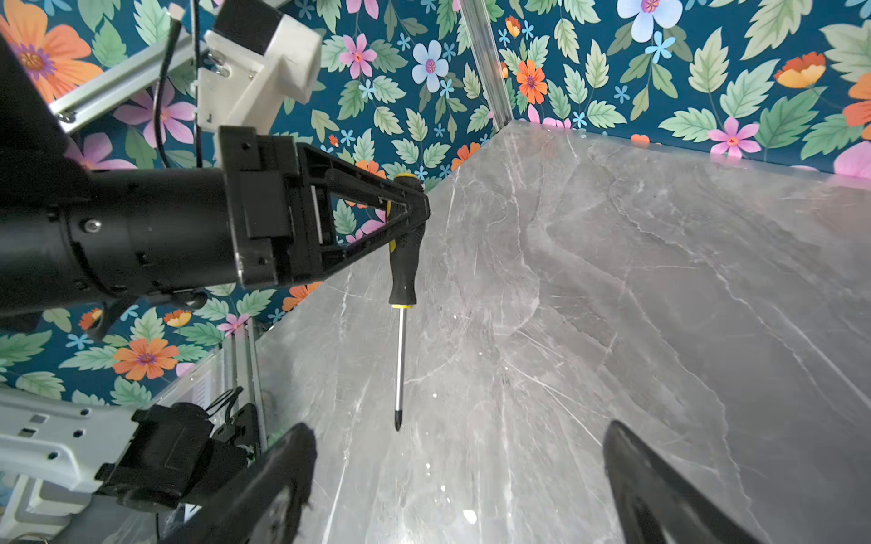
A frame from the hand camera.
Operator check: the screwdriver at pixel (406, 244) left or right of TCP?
left
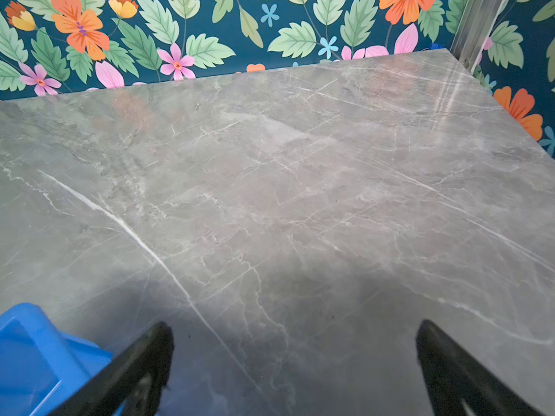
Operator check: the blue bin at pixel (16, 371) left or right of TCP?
left
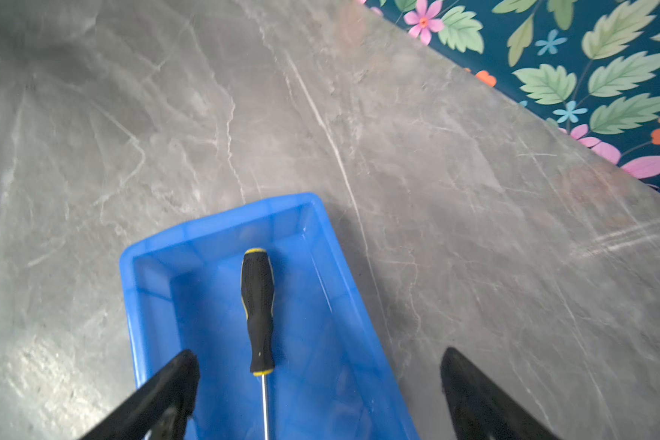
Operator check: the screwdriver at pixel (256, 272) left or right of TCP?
left
